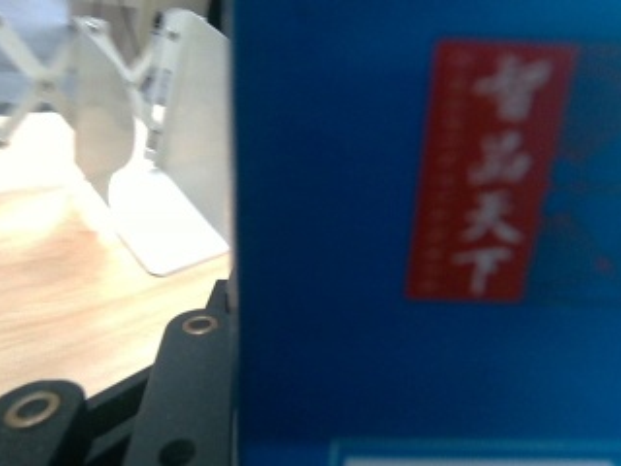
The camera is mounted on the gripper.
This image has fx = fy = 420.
Question: what is distance of the blue book @ <470, 241> to the camera
Give it in cm. No need to be exact.
Answer: 5 centimetres

Question: Which one is less deep in the scene, point <105, 371> or point <111, 156>?
Answer: point <105, 371>

Question: Distance of point <142, 37> from the lens? Give it in cm. No need to be exact.
Answer: 162 centimetres

Question: Judge whether point <12, 284> lies more than 50 centimetres away from the camera. Write 1 for yes and 0 for no.
Answer: 0

Question: Point <505, 150> or point <216, 117>: which one is nearer the camera?
Answer: point <505, 150>

